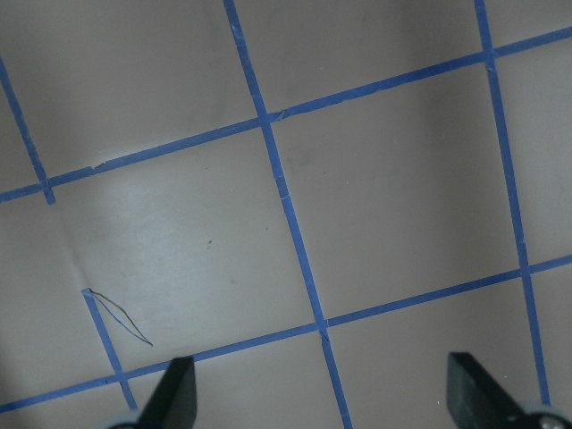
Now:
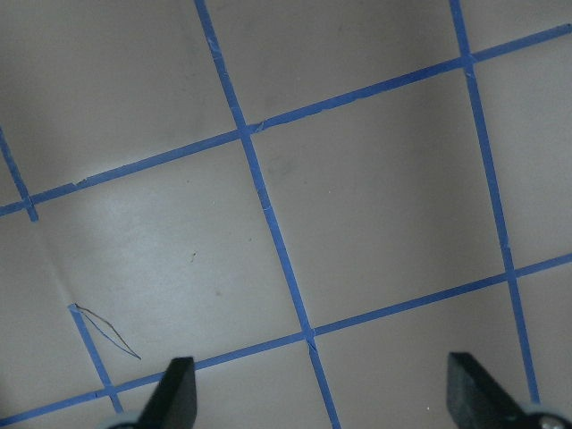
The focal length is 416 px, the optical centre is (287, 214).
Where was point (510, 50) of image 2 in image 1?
[532, 46]
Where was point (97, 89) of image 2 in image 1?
[119, 73]
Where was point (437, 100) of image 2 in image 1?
[458, 94]
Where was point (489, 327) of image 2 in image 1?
[502, 323]
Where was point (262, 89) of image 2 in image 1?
[284, 78]
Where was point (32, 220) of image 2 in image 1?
[49, 203]
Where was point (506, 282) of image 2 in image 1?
[520, 278]
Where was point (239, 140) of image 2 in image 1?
[259, 128]
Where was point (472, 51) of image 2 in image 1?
[494, 46]
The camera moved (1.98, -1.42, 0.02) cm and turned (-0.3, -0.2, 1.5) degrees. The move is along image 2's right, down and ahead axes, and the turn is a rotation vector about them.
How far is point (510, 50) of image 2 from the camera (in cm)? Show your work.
Match in image 1: (532, 46)
Lens distortion: small
With the camera's turn undone = (532, 46) rotated by (0.3, 0.2, -1.5) degrees = (530, 37)
Parallax in x = 530 - 510 = 20 px
Pixels from centre = 530 - 287 = 243 px
Depth = (focal length · move right - pixels from centre · move ahead) / parallax = (416 · 1.98 - 243 · 0.02) / 20 = (823.68 - 4.86) / 20 = 818.82 / 20 = 40.9 cm
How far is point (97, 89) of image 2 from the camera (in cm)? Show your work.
Match in image 1: (119, 73)
Lens distortion: small
With the camera's turn undone = (119, 73) rotated by (0.3, 0.2, -1.5) degrees = (117, 75)
Parallax in x = 117 - 97 = 20 px
Pixels from centre = 117 - 287 = -170 px
Depth = (focal length · move right - pixels from centre · move ahead) / parallax = (416 · 1.98 - (-170) · 0.02) / 20 = (823.68 - (-3.4)) / 20 = 827.08 / 20 = 41.4 cm
